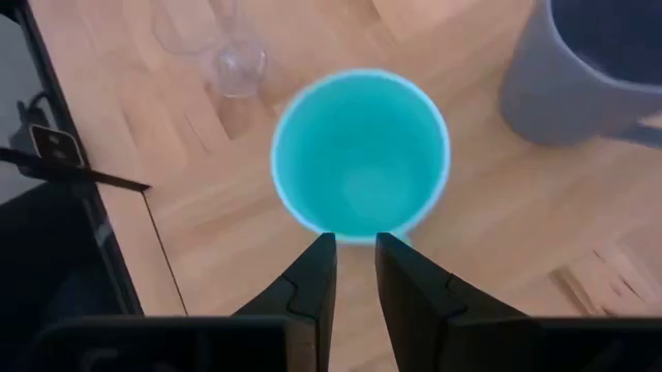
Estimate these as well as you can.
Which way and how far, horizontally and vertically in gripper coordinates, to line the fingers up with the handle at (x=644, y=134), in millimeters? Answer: Right: 158 millimeters, up: 20 millimeters
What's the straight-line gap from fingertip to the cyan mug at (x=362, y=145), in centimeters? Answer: 13.0 centimeters
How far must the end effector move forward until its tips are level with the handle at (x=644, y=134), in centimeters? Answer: 8.2 centimeters
